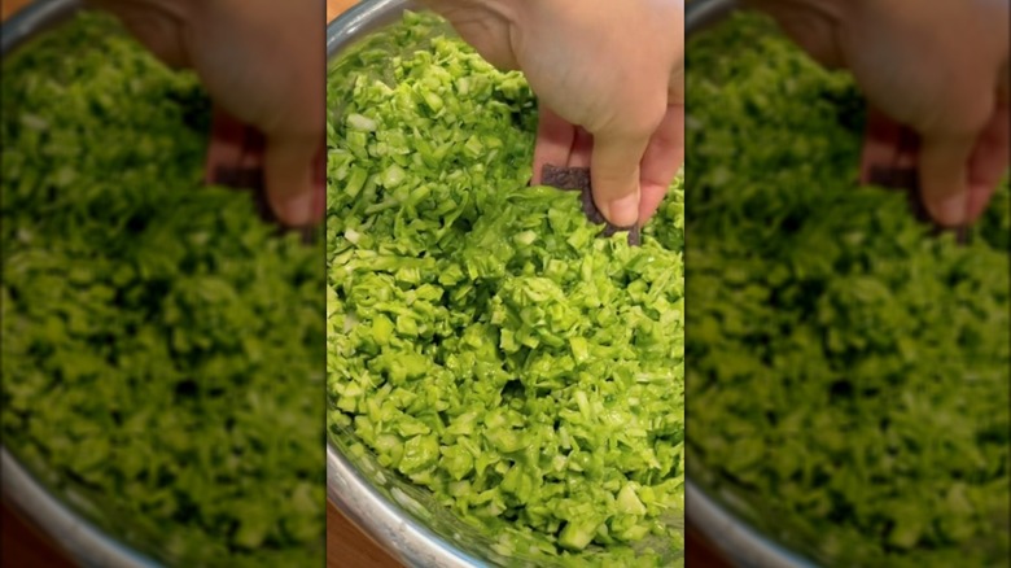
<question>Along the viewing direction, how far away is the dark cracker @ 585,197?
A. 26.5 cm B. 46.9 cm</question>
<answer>B</answer>
